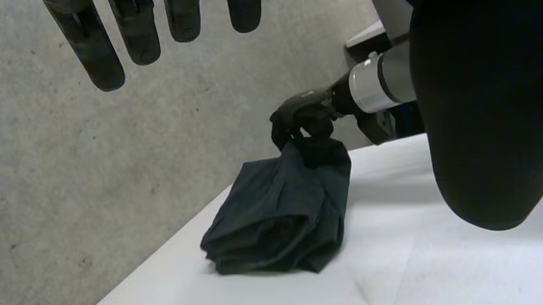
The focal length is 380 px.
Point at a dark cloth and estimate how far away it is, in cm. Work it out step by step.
Location: (279, 223)
Edges: (274, 158), (277, 270)
Span in pixels = √((277 - 274)² + (270 - 158)²) = 112 px
Physical span ≈ 15.5 cm
Distance = focal length · physical span / span in pixels = 380 · 15.5 / 112 = 52.6 cm
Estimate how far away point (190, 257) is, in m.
0.675
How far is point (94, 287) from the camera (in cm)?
68.7
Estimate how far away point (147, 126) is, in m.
0.834
